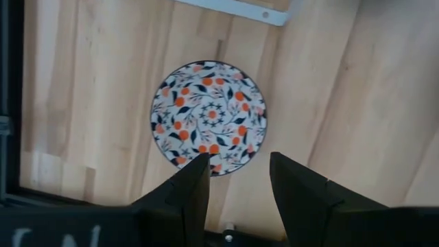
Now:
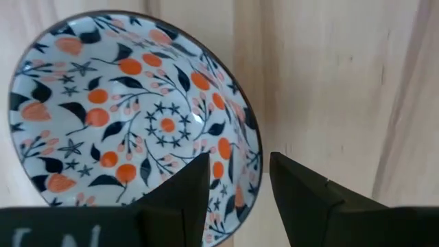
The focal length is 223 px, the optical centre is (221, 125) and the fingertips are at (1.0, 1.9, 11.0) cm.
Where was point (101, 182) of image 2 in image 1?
[173, 135]
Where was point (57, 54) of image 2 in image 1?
[190, 70]
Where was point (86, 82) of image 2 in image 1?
[185, 83]
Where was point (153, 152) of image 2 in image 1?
[200, 127]
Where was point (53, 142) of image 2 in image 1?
[163, 108]
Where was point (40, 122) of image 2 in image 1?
[164, 97]
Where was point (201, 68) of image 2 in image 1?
[246, 91]
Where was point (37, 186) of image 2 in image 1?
[152, 127]
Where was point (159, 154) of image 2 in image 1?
[202, 129]
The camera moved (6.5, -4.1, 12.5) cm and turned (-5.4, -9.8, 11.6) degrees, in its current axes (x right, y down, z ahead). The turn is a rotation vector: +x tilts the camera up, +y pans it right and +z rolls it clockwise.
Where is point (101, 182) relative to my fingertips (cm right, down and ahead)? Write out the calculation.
Same point in image 1: (173, 135)
Lens distortion: small
Without the rotation = (173, 135) rotated by (5.4, 9.8, -11.6) degrees = (212, 120)
Shift in x = 212 − 101 = 111 px
Pixels from centre = 212 − 221 = -9 px
Depth = (focal length × move right − pixels from centre × move ahead) / shift = (223 × 6.5 − (-9) × 12.5) / 111 = (1449.5 − (-112.5)) / 111 = 1562 / 111 = 14.1 cm
Right of the camera = (x − centre x) × depth / focal length = (101 − 221) × 14.1 / 223 = -7.6 cm
Down from the camera = (y − centre y) × depth / focal length = (182 − 125) × 14.1 / 223 = 3.6 cm
Offset = (right, down, depth) − fingertips = (-7.6, 3.6, 14.1) − (1.0, 1.9, 11.0) = (-8.6, 1.7, 3.1) cm
Would closing now pinch that exact spot? no
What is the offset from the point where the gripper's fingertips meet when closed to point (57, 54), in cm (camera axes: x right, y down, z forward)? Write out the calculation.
Same point in image 1: (190, 70)
Lens distortion: small
Without the rotation = (190, 70) rotated by (5.4, 9.8, -11.6) degrees = (215, 52)
Shift in x = 215 − 57 = 158 px
Pixels from centre = 215 − 221 = -6 px
Depth = (focal length × move right − pixels from centre × move ahead) / shift = (223 × 6.5 − (-6) × 12.5) / 158 = (1449.5 − (-75)) / 158 = 1524.5 / 158 = 9.6 cm
Right of the camera = (x − centre x) × depth / focal length = (57 − 221) × 9.6 / 223 = -7.1 cm
Down from the camera = (y − centre y) × depth / focal length = (54 − 125) × 9.6 / 223 = -3.1 cm
Offset = (right, down, depth) − fingertips = (-7.1, -3.1, 9.6) − (1.0, 1.9, 11.0) = (-8.1, -5.0, -1.4) cm
Would closing now pinch that exact spot? no
